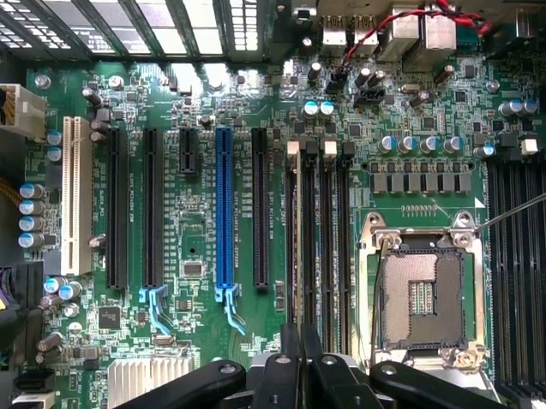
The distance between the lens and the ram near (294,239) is 0.199 m.
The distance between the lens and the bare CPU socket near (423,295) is 0.201 m.
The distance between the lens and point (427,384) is 0.089 m.
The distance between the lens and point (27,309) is 0.176 m.
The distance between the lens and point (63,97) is 0.198 m.
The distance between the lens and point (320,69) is 0.195 m.
